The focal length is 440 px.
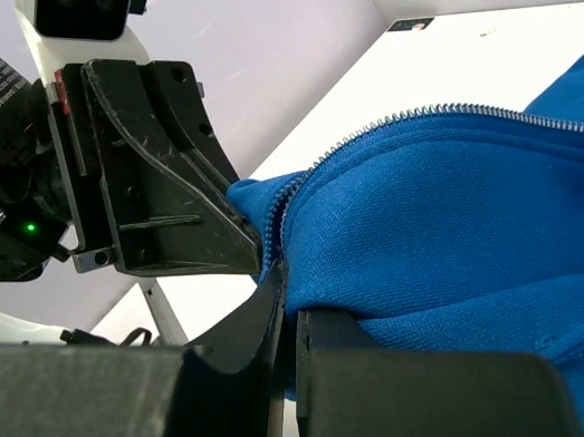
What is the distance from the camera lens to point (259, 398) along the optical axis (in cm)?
5.7

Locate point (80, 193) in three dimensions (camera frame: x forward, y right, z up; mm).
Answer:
(213, -100, 12)

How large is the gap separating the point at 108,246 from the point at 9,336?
0.331 meters

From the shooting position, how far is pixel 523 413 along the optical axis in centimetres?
3.0

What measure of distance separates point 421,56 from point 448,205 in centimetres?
69.8

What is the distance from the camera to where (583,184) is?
0.437 feet

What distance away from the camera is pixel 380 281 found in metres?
0.103

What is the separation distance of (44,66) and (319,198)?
16.2 centimetres

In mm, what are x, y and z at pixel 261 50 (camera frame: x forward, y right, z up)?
(827, -56, 316)

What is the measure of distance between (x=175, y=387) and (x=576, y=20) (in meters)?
0.697

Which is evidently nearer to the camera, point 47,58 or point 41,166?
point 47,58

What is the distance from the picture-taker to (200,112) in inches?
8.67

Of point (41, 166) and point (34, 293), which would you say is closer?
point (41, 166)

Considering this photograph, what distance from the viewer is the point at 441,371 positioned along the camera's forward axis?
0.032 m

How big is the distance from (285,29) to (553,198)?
0.797m

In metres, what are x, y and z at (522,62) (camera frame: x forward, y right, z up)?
(0.563, 0.306, 0.208)

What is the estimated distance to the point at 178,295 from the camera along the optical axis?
2.391 feet

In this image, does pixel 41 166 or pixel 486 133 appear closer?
pixel 486 133

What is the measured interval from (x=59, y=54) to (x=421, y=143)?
0.587 feet

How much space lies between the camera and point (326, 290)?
10.2 centimetres

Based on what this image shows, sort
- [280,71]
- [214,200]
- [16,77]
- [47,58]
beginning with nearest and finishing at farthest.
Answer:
[214,200] < [47,58] < [16,77] < [280,71]

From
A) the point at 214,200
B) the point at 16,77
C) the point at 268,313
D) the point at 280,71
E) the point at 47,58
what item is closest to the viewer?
the point at 268,313

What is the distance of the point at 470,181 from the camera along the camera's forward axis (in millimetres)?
122
